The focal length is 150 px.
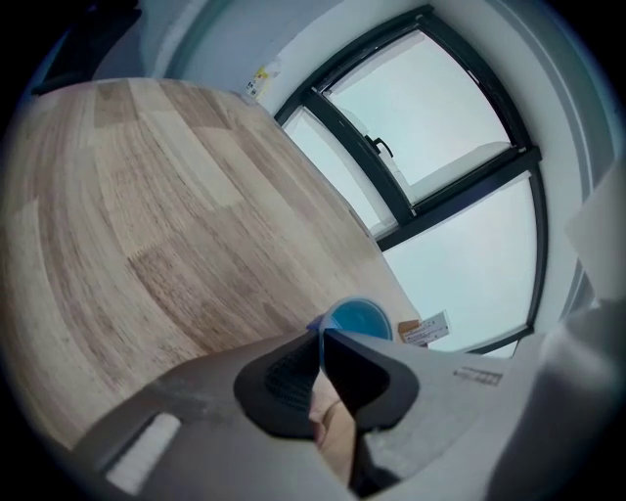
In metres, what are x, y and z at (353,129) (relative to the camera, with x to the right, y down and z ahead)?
(0.174, -0.606, 0.575)

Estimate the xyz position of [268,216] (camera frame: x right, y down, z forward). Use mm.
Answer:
(-72, -57, 208)

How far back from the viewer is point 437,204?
0.583 m

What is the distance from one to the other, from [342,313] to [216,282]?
122mm

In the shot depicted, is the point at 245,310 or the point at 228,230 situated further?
the point at 228,230

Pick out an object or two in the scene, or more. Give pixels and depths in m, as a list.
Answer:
- blue cup [358, 319]: 0.130 m

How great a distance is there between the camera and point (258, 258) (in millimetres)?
167

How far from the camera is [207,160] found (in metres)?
0.164

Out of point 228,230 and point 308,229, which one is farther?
point 308,229

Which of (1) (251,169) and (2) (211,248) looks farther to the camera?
(1) (251,169)

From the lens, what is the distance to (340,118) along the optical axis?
562mm

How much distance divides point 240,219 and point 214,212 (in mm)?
32

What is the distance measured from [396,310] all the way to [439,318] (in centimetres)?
13.1

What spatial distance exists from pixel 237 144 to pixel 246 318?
304mm

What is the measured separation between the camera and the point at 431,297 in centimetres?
90.7

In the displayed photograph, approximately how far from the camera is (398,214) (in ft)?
2.285

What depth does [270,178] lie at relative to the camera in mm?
252

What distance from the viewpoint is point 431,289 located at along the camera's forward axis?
2.873 ft
